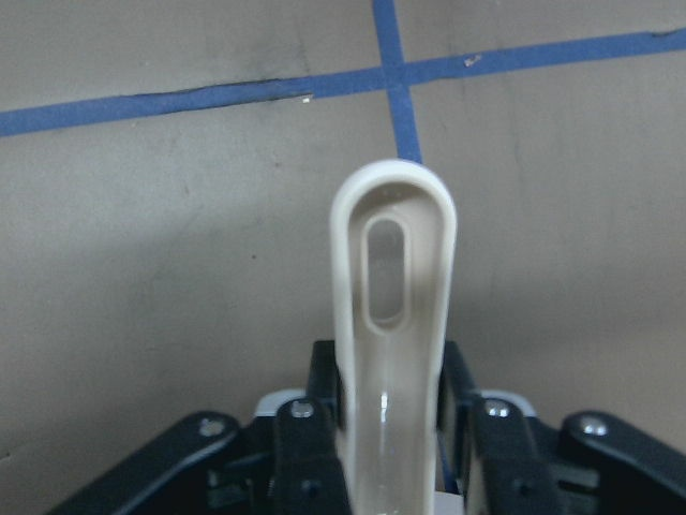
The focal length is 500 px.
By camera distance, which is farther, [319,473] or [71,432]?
[71,432]

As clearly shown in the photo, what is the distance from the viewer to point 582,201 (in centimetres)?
22.6

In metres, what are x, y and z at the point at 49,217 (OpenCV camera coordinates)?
(-0.128, -0.017, 0.212)

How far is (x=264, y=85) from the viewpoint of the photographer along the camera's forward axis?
0.714ft

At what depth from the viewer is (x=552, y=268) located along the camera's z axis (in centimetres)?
22.5

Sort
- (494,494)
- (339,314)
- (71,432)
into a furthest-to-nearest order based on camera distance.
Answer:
1. (71,432)
2. (339,314)
3. (494,494)

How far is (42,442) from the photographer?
210mm

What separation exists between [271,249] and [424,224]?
9.8cm

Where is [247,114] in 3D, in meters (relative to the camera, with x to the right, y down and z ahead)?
(-0.044, -0.062, 0.217)

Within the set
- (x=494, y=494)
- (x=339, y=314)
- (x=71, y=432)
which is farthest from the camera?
(x=71, y=432)

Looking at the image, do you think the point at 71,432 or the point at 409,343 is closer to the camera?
the point at 409,343

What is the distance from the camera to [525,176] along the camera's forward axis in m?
0.224

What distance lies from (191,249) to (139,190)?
0.034m

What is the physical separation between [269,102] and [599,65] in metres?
0.152

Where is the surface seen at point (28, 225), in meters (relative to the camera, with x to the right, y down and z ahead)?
(-0.137, -0.013, 0.211)

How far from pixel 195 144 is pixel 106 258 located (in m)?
0.062

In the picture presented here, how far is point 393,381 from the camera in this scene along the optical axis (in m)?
0.154

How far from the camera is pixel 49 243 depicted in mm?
212

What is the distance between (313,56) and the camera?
21.9 cm

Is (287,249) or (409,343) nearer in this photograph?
(409,343)

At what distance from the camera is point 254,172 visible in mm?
217
